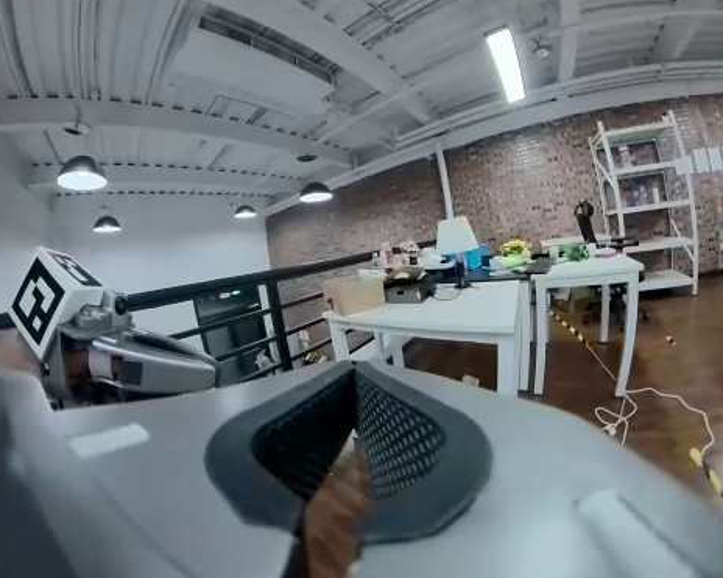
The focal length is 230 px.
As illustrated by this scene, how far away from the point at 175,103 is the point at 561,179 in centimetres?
499.3

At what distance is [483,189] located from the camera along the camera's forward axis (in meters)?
3.058

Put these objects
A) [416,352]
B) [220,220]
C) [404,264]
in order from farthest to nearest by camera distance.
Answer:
[220,220]
[416,352]
[404,264]

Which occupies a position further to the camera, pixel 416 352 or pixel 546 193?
pixel 546 193

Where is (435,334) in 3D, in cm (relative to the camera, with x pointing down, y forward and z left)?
(16.4, 82.5, -26.0)

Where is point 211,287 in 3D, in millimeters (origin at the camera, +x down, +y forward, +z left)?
(14, 1112, 779)

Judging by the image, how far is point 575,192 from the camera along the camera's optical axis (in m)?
2.304

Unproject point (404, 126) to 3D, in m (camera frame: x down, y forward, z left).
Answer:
(-2.714, 3.358, -0.748)

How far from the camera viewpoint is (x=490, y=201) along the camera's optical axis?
10.023 feet

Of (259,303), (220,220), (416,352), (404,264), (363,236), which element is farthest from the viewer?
(259,303)

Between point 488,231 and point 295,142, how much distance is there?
10.906 ft

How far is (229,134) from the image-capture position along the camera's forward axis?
7.969ft

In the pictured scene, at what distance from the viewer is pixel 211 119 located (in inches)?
86.54

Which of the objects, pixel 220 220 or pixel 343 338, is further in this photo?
pixel 220 220

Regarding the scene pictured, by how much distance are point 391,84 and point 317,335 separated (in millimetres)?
5640

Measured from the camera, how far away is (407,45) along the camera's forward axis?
1.578 metres

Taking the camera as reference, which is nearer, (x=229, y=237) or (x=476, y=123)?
(x=476, y=123)

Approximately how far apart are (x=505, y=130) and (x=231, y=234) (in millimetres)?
6562

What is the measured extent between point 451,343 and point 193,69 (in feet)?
11.013

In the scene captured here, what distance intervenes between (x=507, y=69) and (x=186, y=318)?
289.70 inches

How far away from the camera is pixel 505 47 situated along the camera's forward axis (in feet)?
3.400

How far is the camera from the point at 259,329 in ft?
23.241

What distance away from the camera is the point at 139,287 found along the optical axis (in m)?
4.191
